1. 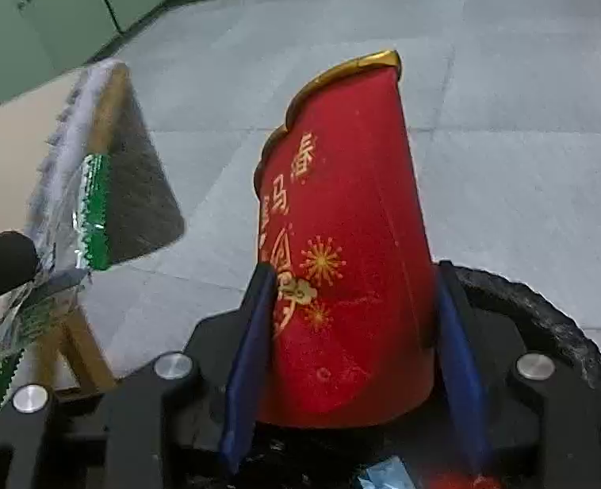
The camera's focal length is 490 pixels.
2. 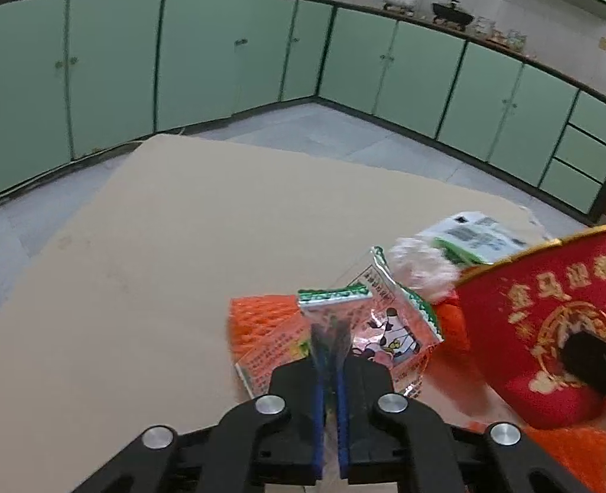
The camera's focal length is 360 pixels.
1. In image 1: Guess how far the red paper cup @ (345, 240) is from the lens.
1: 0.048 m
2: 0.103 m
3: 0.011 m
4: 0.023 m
2: 0.103 m
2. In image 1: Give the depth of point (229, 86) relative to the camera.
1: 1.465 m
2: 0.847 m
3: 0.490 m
1: 1.465 m
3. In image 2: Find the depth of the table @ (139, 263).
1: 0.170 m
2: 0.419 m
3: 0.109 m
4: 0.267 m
4: 0.267 m
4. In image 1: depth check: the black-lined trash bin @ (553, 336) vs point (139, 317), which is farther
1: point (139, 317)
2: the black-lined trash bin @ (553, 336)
1: point (139, 317)
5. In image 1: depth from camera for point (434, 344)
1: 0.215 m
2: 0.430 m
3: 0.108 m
3: 0.108 m
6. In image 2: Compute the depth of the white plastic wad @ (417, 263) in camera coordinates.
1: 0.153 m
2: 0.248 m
2: 0.248 m
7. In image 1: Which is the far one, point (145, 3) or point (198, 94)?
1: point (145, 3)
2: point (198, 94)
1: point (145, 3)
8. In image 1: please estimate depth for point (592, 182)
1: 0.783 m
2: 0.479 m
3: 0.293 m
1: 0.783 m
